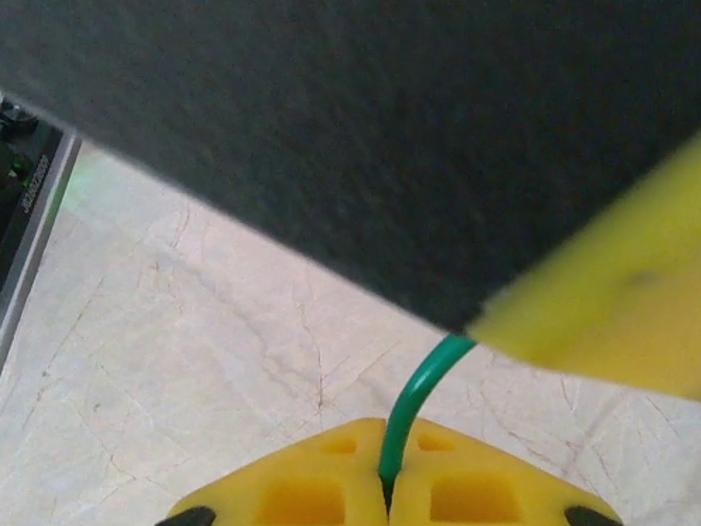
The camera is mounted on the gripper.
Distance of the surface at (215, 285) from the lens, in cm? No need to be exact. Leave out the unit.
26
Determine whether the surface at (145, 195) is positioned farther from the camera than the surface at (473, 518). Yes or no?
yes
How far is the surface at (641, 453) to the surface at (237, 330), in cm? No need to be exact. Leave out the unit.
16
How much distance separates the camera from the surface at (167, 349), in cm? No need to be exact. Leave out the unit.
25
